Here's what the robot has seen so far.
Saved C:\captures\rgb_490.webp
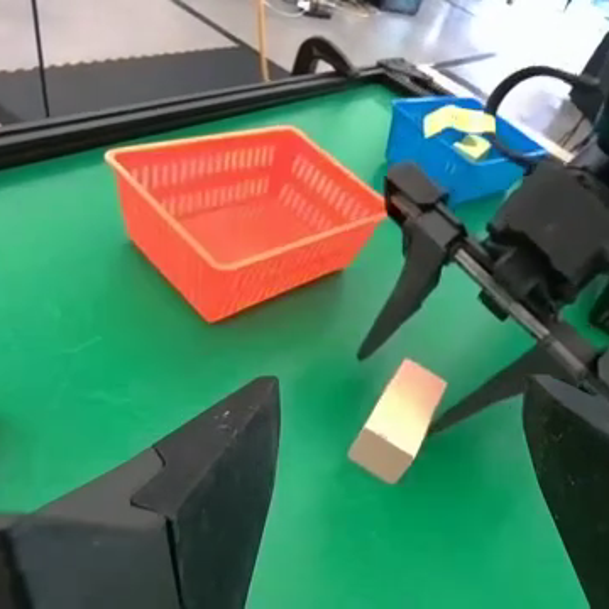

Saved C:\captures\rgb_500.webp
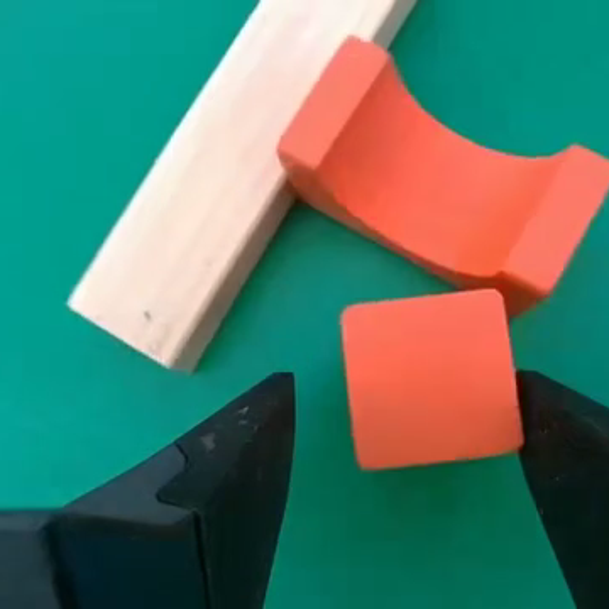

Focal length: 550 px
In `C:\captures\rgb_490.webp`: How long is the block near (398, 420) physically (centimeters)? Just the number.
6.8
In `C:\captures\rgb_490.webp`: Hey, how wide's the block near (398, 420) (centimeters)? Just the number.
3.0
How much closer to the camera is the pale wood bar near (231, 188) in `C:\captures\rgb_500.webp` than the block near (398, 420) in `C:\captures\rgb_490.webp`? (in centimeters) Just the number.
16.4
